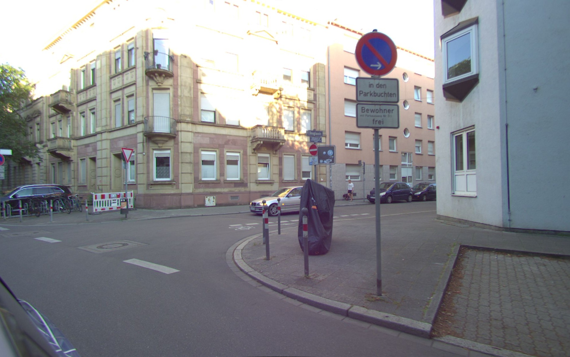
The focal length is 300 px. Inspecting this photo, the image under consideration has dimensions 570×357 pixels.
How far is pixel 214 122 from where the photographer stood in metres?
19.1

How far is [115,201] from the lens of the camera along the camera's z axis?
16332mm

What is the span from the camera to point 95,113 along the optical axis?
21591 millimetres

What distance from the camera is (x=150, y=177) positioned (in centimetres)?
1749

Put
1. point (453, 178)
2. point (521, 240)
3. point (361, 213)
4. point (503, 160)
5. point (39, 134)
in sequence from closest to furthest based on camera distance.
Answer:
point (521, 240), point (503, 160), point (453, 178), point (361, 213), point (39, 134)

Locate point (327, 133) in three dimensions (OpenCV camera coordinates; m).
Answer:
(3.79, -3.45, 24.07)

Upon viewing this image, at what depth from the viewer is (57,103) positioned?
2306 centimetres

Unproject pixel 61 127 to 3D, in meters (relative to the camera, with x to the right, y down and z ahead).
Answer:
(-19.19, -4.25, 25.89)

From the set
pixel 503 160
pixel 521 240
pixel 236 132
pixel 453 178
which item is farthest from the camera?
pixel 236 132

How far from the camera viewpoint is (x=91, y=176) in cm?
2242

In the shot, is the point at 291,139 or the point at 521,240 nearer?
the point at 521,240

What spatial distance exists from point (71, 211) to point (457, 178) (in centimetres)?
1947

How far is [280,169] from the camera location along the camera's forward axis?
21.6m

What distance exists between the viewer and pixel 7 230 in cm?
1114

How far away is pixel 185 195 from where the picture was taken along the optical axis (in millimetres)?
17698

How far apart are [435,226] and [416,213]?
530 cm

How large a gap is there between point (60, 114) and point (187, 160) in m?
14.6

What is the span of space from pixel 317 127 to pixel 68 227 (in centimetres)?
1738

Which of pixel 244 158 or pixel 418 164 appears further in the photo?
pixel 418 164

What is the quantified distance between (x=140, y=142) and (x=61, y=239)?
10.2 m

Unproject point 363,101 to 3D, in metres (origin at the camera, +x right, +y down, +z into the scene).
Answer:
(1.06, -0.95, 3.82)

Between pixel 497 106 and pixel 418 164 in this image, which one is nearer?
pixel 497 106

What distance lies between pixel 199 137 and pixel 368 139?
50.3 ft
